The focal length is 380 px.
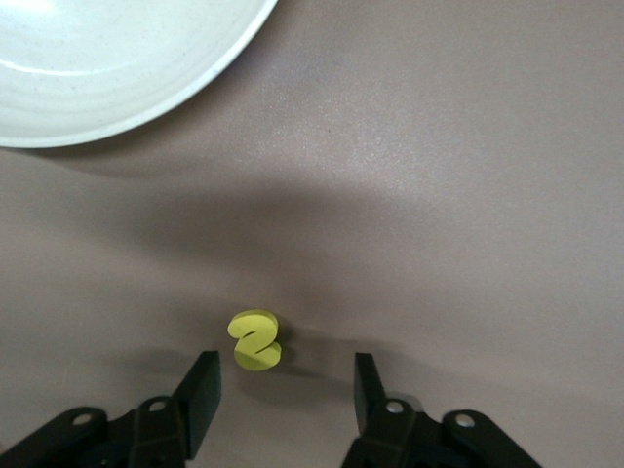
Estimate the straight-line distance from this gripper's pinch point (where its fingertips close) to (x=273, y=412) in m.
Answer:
0.023

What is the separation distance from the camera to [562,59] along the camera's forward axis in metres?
0.152

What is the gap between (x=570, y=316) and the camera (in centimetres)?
16.6

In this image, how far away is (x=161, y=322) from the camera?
0.535 ft

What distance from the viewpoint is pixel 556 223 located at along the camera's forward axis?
161 mm

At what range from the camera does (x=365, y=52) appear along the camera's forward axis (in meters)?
0.150

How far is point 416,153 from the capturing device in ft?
0.511

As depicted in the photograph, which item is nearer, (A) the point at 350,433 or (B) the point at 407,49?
(B) the point at 407,49

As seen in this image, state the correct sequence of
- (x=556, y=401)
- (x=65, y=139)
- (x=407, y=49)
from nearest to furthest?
(x=65, y=139), (x=407, y=49), (x=556, y=401)

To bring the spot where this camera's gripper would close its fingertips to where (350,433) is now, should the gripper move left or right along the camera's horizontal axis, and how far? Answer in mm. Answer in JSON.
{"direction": "right", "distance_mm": 27}

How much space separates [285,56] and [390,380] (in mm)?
146

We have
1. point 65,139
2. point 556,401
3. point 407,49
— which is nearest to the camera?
point 65,139

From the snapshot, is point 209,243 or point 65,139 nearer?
point 65,139

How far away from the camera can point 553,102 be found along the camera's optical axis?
0.154 metres

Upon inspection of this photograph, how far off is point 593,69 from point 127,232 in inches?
8.02

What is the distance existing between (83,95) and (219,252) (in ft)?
0.260

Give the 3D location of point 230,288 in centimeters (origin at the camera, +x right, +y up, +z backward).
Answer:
(-3.6, -2.3, -16.2)

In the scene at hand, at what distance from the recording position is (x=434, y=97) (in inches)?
6.02

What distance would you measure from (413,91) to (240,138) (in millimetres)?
73

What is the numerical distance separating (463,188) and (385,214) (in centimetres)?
3.4

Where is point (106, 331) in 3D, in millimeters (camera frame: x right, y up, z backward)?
(-91, -42, -163)

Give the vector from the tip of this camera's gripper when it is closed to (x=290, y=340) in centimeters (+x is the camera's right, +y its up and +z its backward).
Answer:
(0.0, 1.4, -0.1)

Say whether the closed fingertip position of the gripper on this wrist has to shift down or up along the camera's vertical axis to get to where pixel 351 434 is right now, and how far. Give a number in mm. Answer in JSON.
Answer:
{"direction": "down", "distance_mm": 31}

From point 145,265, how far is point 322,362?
0.087m

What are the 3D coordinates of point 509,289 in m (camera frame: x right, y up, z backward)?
(0.085, -0.023, -0.164)

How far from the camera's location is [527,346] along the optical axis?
0.168m
